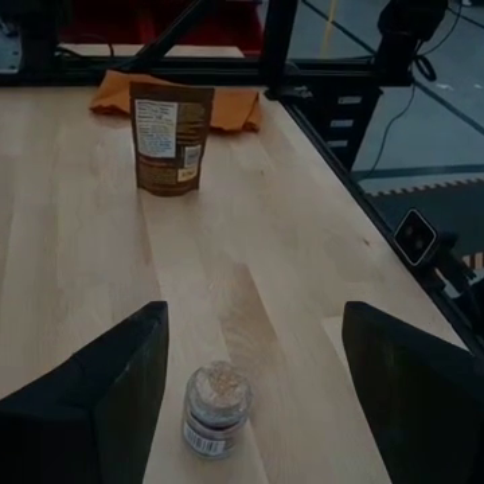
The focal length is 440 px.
(1) sideways + vertical offset from gripper axis to the seasoning jar located at [219, 395]
Give it in centimetres. Answer in JSON. Count right and down as positive.
Solution: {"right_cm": -0.9, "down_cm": 11.3}
(2) How far forward is the seasoning jar located at [219, 395], measured from the fingertips along where the gripper points, in centimetres? Answer in JSON.
Solution: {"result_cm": 11.1}
